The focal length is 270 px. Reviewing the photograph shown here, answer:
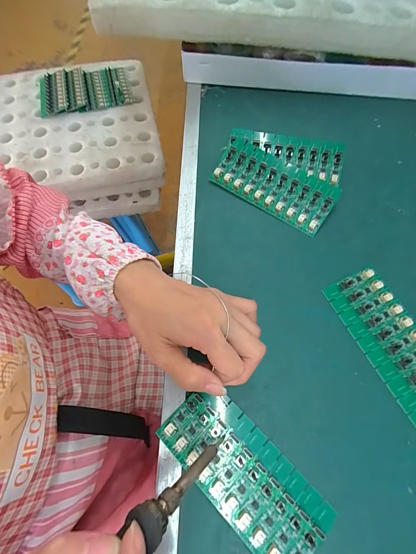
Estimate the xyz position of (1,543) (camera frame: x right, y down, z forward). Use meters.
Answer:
(-0.161, 0.208, 0.210)

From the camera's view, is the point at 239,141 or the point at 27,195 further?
the point at 239,141

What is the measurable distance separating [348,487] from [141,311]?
21.4 centimetres

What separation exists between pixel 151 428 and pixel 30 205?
0.323 meters

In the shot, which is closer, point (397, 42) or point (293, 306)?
point (293, 306)

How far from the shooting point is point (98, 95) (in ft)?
1.877

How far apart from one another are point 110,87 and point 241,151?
45.5 cm

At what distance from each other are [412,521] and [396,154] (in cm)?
37.1

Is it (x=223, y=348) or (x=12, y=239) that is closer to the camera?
(x=223, y=348)

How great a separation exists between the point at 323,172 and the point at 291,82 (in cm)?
15.7

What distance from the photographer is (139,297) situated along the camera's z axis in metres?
0.216

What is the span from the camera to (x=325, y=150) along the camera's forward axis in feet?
1.054

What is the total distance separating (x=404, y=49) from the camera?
32.5 centimetres

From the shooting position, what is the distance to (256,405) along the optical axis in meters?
0.235

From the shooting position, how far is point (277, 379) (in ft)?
0.811

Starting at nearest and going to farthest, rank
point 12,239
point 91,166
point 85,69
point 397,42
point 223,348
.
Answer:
point 223,348
point 12,239
point 397,42
point 91,166
point 85,69

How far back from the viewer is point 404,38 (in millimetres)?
321

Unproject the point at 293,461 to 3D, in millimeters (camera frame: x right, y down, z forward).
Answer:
(70, 151, 220)

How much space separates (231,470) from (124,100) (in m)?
0.677

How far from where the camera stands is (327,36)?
32.4cm

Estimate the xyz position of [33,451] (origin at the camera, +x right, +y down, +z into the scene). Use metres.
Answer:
(-0.142, 0.141, 0.218)

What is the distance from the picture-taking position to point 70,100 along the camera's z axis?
560 mm

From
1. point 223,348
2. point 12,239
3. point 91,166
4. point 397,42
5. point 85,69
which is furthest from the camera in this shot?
point 85,69
